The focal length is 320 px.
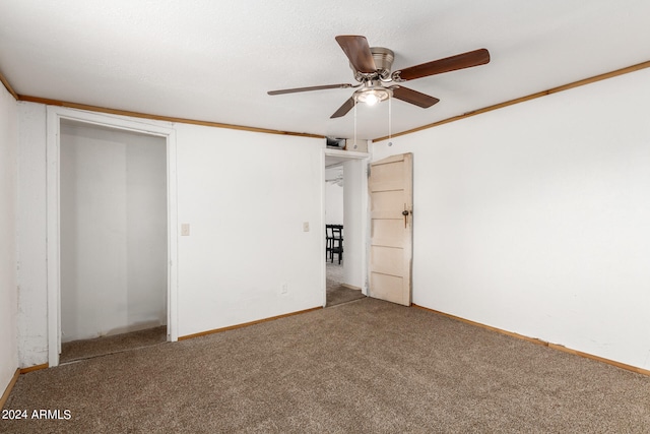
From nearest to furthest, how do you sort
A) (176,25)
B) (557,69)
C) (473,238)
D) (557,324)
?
1. (176,25)
2. (557,69)
3. (557,324)
4. (473,238)

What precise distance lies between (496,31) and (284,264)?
3.06 m

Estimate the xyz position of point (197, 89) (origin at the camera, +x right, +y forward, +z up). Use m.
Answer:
(-1.03, 2.60, 1.03)

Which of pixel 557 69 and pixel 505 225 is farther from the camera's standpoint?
pixel 505 225

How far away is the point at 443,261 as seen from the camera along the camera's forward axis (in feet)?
12.5

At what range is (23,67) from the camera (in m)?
2.13

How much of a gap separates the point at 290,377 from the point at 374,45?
2.38 metres

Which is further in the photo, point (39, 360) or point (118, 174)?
point (118, 174)

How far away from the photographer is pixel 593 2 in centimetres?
160

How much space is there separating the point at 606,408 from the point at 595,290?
95 centimetres

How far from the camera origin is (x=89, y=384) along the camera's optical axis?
2387 mm

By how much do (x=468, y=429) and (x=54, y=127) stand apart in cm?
376

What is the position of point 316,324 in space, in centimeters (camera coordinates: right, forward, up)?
(-10, 360, -120)

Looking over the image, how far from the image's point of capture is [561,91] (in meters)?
2.76

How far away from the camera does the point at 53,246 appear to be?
270 cm

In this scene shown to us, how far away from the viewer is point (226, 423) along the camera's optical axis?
1.93 metres

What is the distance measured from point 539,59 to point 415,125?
1754 millimetres

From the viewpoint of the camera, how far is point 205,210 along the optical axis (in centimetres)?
343

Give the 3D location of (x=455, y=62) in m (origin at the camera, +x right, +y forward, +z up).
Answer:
(0.70, 1.73, 0.83)

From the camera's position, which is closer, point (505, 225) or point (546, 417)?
point (546, 417)

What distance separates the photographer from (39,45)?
1.86 metres

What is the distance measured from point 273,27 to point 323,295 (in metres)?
3.23

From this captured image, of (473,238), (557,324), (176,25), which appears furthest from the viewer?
(473,238)
